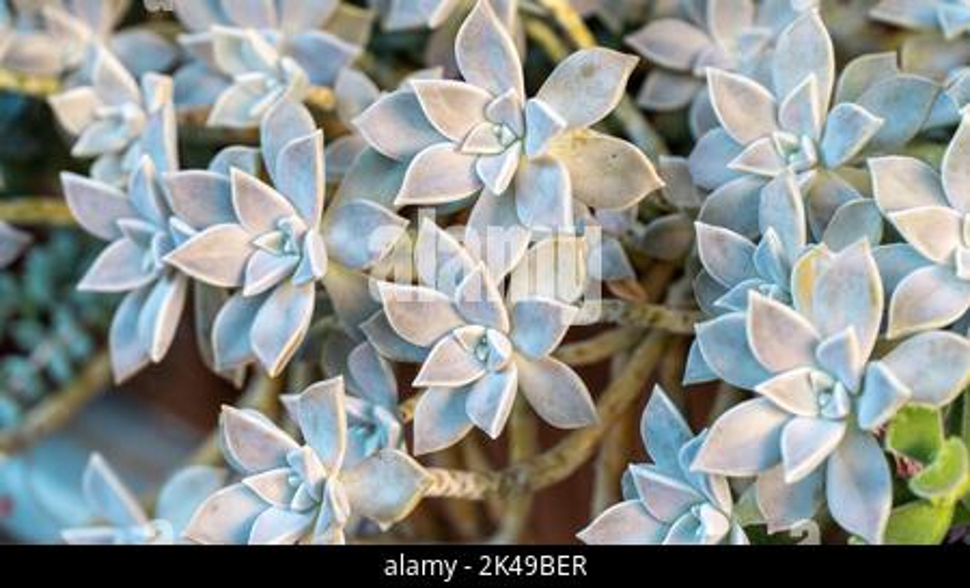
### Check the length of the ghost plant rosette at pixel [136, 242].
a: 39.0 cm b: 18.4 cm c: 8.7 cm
c

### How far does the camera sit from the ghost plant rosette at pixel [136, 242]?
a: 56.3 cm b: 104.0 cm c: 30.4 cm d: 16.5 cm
a

